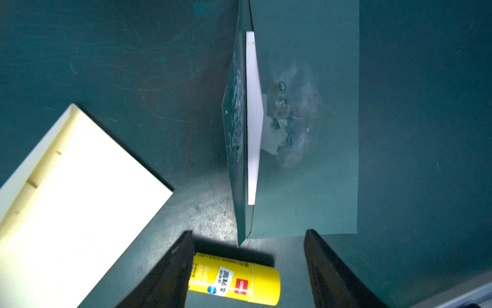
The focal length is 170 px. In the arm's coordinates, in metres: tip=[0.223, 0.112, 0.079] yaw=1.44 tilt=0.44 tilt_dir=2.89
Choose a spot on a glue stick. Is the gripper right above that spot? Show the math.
Glue stick: pixel (234, 280)
Spot straight below the gripper: (247, 199)
Offset right in the picture ≈ -0.012 m
Offset up in the picture ≈ -0.062 m
Picture right, in the arm's axes = (cos(yaw), sin(yaw)) = (cos(1.44), sin(1.44)) = (0.130, 0.991)
Picture up, in the arm's axes = (-sin(yaw), cos(yaw)) = (-0.991, 0.130)
Move = offset right · picture right + offset up · picture up = -0.012 · (0.130, 0.991) + (-0.062) · (-0.991, 0.130) = (0.060, -0.020) m
Target = tip + move = (0.223, 0.112) + (0.060, -0.020) = (0.283, 0.092) m
Length of the move = √(0.060² + (-0.020)²) = 0.063 m
Lined up (within 0.02 m)? 0.063 ≥ 0.02, so no
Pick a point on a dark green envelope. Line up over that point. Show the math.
Dark green envelope: pixel (306, 186)
Spot straight below the gripper: (247, 199)
Offset right in the picture ≈ 0.059 m
Offset up in the picture ≈ 0.010 m
Picture right, in the arm's axes = (cos(yaw), sin(yaw)) = (cos(1.44), sin(1.44)) = (0.130, 0.991)
Picture up, in the arm's axes = (-sin(yaw), cos(yaw)) = (-0.991, 0.130)
Move = offset right · picture right + offset up · picture up = 0.059 · (0.130, 0.991) + 0.010 · (-0.991, 0.130) = (-0.002, 0.060) m
Target = tip + move = (0.223, 0.112) + (-0.002, 0.060) = (0.221, 0.172) m
Length of the move = √((-0.002)² + 0.060²) = 0.060 m
Lined up before the move (within 0.02 m)? 0.060 ≥ 0.02, so no
